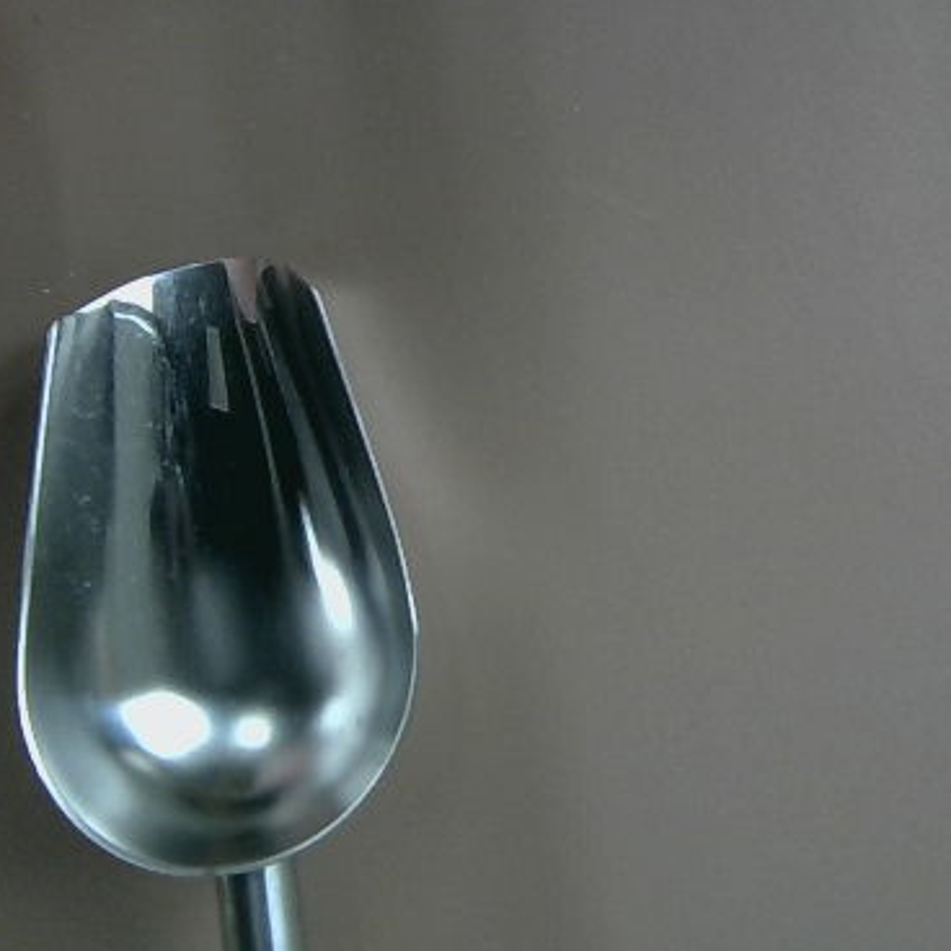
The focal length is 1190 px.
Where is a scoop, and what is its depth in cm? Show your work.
Position in the image: (215, 572)
Opposite edges: (207, 873), (233, 261)
Size in the image = sqrt((233 - 207)^2 + (873 - 261)^2) = 613 px
Real size: about 14.9 cm
Depth = focal length * real size / size in the image = 1190 * 14.9 / 613 = 28.9 cm
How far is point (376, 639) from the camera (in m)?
0.296
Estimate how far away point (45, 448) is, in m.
0.293
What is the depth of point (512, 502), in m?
0.318
